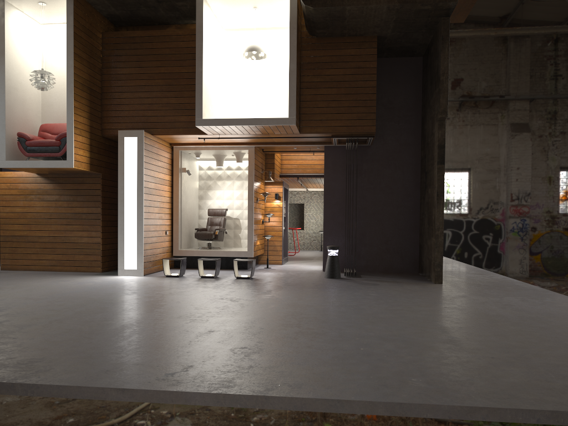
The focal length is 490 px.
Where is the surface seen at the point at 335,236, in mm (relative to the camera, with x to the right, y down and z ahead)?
(1234, -24, 11819)

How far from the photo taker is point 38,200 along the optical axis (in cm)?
1117

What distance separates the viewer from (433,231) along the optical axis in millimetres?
9827

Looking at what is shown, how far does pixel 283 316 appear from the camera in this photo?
20.0 feet

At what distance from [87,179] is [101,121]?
4.39 ft

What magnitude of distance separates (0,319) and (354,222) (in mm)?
7937

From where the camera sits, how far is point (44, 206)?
1117 centimetres

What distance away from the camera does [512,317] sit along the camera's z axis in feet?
20.4

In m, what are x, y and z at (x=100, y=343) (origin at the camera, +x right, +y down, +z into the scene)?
(-1.74, 1.00, 4.65)

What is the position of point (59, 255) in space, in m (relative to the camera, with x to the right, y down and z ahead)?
(-5.11, 0.41, 11.15)

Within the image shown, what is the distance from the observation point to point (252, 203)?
11.9 metres

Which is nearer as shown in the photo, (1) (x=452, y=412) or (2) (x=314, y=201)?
(1) (x=452, y=412)

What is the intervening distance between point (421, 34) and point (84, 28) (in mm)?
6956

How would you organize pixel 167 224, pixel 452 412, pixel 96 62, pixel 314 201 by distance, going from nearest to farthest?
pixel 452 412 < pixel 96 62 < pixel 167 224 < pixel 314 201

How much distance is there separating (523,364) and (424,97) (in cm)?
834

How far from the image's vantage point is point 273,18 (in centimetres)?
1076

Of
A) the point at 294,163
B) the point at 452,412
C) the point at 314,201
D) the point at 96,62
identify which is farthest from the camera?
the point at 314,201

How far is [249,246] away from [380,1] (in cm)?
600

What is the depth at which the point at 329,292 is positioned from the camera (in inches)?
325

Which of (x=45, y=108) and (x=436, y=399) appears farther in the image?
(x=45, y=108)

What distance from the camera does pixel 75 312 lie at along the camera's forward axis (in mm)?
6255

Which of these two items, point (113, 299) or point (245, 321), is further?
point (113, 299)

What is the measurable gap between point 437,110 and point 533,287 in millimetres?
3840
